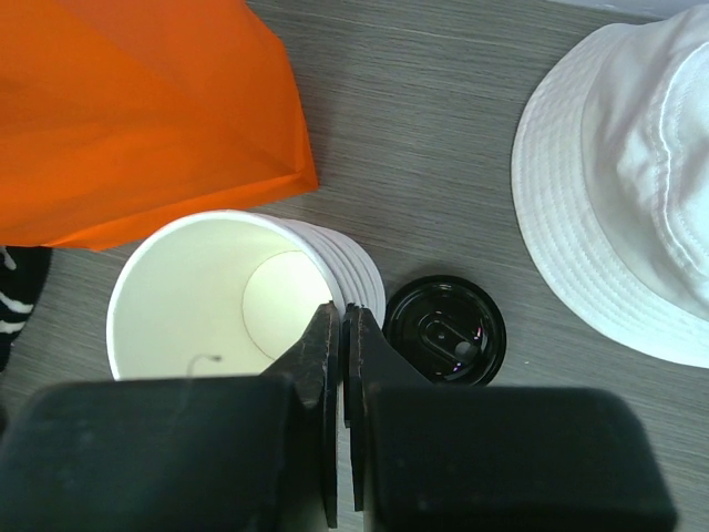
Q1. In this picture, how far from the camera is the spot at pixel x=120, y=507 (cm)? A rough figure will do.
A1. 3 centimeters

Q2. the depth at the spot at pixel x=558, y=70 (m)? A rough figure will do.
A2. 0.31 meters

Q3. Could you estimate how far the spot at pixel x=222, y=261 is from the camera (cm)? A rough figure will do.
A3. 19 centimeters

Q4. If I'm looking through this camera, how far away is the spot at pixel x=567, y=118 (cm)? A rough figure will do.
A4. 29 centimeters

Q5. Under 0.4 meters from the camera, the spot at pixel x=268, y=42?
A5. Yes

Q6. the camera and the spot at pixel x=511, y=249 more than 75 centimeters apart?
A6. No

